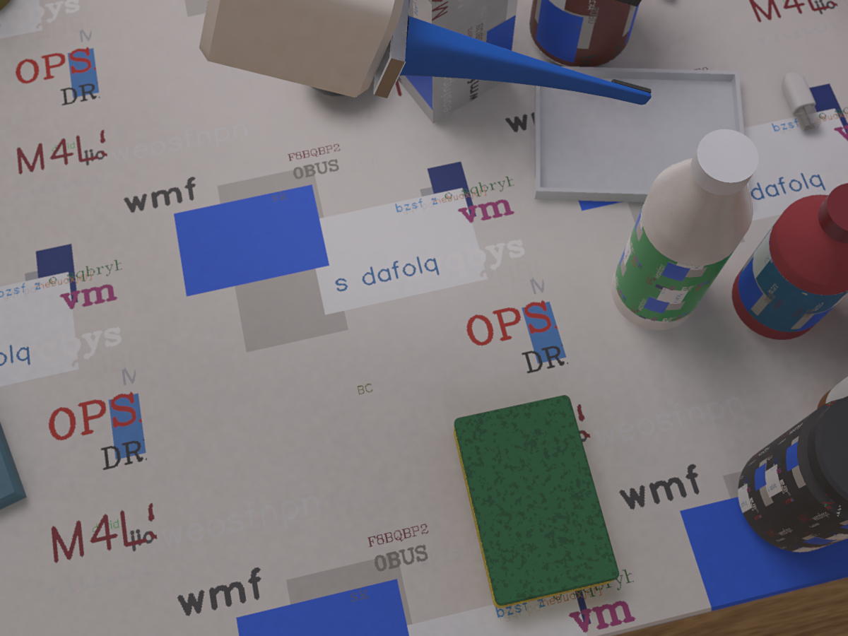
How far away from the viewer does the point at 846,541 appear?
572 millimetres

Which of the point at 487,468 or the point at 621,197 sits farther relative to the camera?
the point at 621,197

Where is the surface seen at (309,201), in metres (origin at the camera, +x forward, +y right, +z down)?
(0.658, -0.078, -0.080)

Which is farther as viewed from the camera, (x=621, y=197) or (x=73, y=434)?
(x=621, y=197)

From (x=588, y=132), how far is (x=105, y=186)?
1.110 feet

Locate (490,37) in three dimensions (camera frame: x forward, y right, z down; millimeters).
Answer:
(629, 44, -184)

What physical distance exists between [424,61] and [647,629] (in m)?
1.250

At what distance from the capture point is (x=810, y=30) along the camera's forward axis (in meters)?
0.703

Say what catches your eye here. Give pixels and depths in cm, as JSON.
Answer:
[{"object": "sponge", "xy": [533, 502], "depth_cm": 55.6}, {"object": "tray", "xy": [627, 134], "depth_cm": 67.0}]

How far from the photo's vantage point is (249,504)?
0.585 meters

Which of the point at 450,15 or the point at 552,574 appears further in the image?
the point at 450,15

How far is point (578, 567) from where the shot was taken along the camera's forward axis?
0.542 meters

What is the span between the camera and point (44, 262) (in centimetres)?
64.5

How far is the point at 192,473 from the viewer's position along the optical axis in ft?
1.943

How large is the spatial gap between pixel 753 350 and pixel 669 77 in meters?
0.207

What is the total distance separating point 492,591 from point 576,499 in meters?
0.071

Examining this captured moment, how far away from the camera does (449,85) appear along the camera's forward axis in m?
0.647

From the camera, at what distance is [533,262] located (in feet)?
2.098
